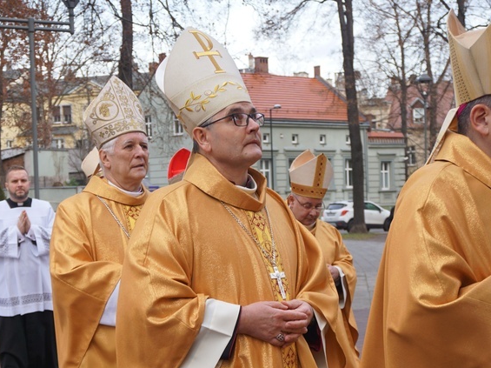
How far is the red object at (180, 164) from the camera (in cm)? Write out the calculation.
Opposite edges: (183, 147), (170, 180)
True size: about 28.7 cm
Size in the image = sqrt((183 - 170)^2 + (180 - 147)^2) = 35 px
Focal length: about 900 px
Depth = focal length * true size / size in the image = 900 * 28.7 / 35 = 738.0 cm
